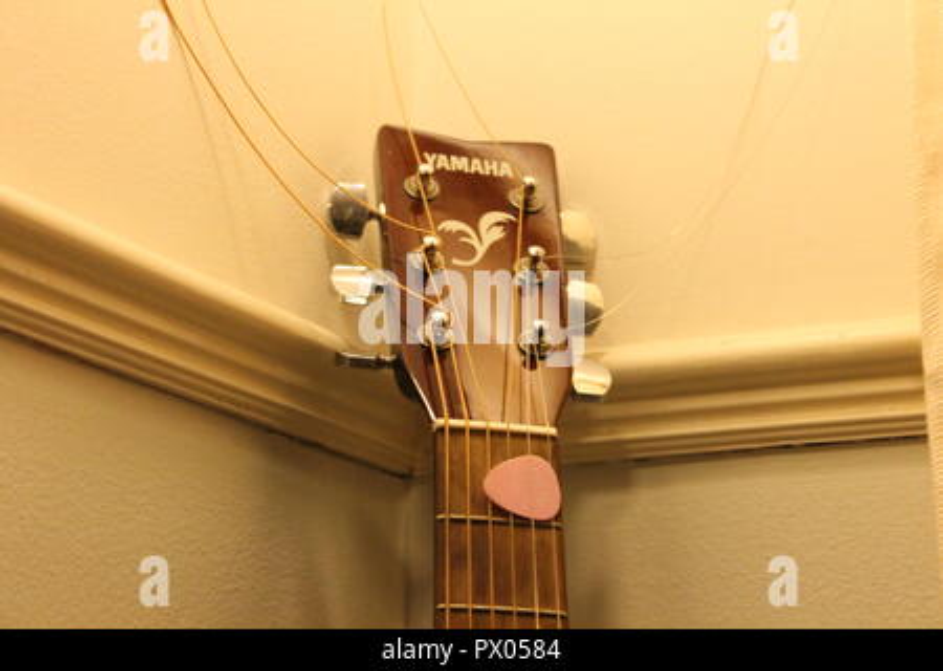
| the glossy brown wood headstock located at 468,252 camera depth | 74.8 centimetres |
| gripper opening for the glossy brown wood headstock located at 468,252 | 6.6 centimetres |
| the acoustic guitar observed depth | 72.0 centimetres |
